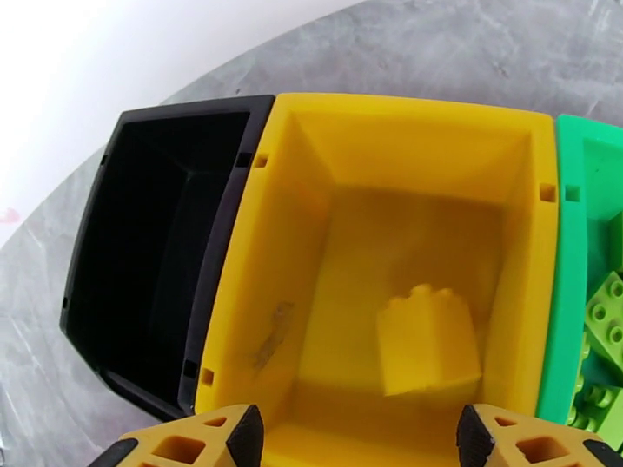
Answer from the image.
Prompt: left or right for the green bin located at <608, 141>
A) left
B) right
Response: B

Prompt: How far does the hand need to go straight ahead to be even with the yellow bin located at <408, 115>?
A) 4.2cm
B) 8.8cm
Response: B

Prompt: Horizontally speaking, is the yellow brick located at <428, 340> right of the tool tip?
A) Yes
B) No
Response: A

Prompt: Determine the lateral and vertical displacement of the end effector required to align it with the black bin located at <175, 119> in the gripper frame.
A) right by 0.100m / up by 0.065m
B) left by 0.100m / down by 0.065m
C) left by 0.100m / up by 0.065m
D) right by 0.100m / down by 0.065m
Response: C

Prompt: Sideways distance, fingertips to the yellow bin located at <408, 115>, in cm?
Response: right by 1.8cm

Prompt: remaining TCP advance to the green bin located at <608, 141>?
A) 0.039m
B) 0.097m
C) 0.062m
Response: C

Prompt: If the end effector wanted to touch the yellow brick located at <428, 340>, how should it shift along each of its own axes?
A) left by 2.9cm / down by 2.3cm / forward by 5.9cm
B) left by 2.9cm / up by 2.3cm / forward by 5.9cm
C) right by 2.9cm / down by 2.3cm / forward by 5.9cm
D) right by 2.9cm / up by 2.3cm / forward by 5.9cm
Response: C

